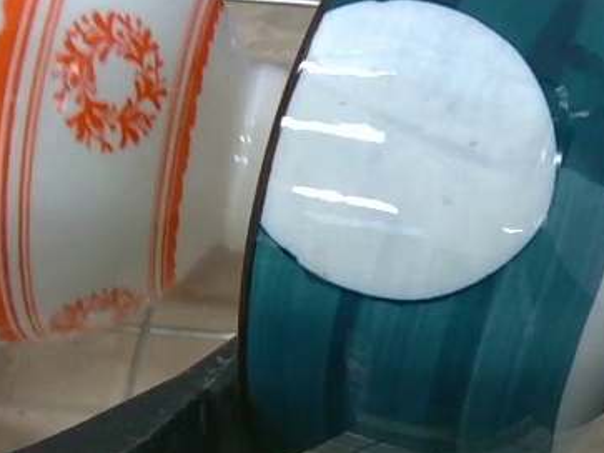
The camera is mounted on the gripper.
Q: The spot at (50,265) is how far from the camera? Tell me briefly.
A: The estimated depth of the spot at (50,265) from the camera is 0.158 metres.
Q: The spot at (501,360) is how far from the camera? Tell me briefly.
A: The estimated depth of the spot at (501,360) from the camera is 0.092 metres.
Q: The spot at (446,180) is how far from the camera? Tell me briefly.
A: The estimated depth of the spot at (446,180) from the camera is 0.092 metres.
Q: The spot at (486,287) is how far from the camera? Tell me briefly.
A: The estimated depth of the spot at (486,287) from the camera is 0.091 metres.
